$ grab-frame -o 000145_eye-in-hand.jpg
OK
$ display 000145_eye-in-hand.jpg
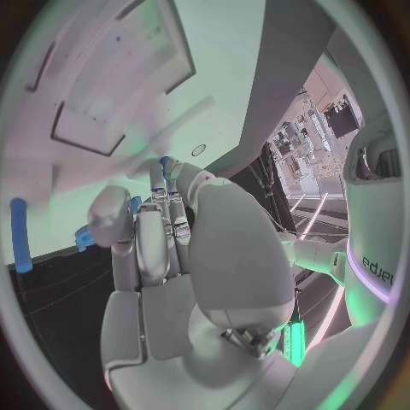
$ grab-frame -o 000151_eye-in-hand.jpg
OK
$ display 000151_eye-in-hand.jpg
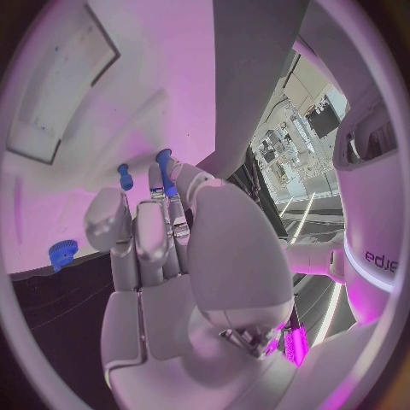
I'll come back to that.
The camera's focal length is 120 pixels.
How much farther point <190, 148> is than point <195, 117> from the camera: 4.7 centimetres.
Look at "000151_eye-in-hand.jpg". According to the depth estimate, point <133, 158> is 10.7 centimetres from the camera.
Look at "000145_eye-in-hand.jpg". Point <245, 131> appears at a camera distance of 19.9 centimetres.
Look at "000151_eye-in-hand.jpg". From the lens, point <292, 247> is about 32.9 centimetres away.
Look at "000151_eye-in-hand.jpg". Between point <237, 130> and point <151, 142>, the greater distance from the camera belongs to point <237, 130>.
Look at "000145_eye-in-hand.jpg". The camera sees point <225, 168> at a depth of 39.4 centimetres.
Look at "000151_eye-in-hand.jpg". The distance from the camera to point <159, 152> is 12.8 centimetres.
